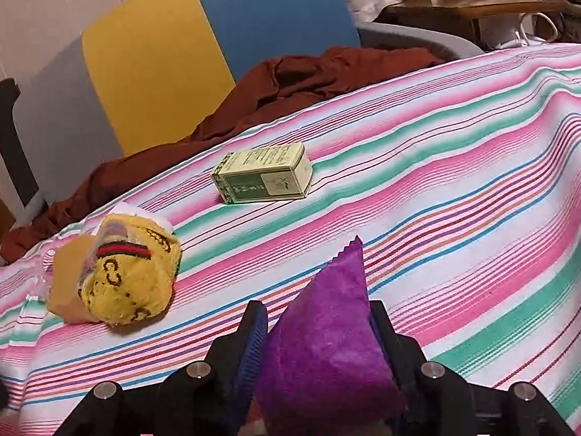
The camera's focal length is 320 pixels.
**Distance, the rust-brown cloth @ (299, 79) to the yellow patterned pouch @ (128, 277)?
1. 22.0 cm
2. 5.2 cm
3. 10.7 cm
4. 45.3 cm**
4.

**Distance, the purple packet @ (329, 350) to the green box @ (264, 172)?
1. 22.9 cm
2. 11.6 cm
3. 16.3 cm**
3.

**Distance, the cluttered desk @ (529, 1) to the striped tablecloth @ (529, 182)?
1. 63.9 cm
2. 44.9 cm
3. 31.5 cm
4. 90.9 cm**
4.

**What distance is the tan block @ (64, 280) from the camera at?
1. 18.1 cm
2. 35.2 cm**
1.

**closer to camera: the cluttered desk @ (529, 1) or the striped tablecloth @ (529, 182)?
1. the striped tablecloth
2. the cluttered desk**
1.

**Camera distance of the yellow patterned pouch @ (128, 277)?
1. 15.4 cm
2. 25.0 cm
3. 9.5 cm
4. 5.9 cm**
1.

